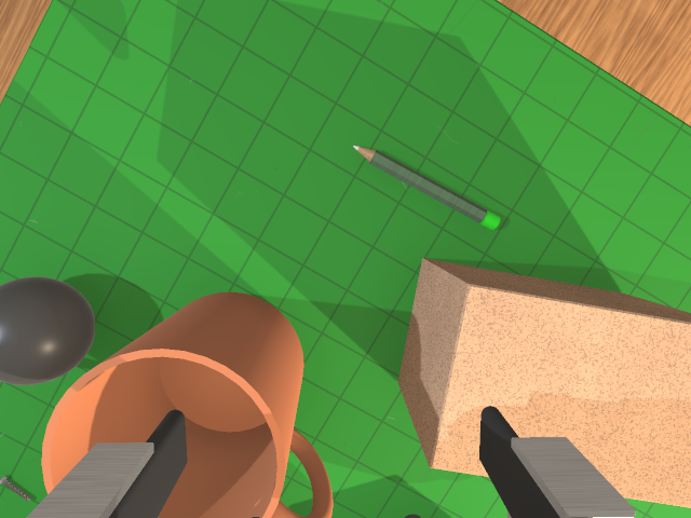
lens-to-mug seen at <208, 406> distance: 27.7 centimeters.
the ball seen at <42, 329> camera depth: 22.3 centimeters.
lens-to-spot at pixel <209, 305> distance: 23.5 centimeters.
